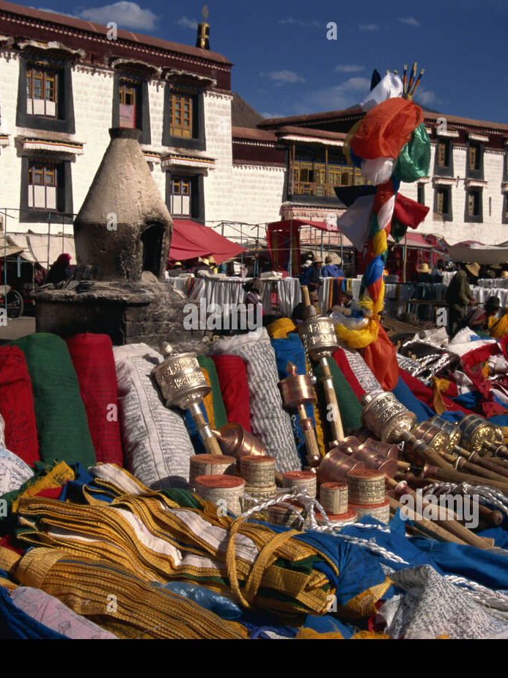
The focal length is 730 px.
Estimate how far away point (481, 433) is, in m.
4.902
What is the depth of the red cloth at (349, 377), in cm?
552.3
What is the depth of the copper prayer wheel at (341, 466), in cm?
401.6
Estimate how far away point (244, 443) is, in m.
4.223
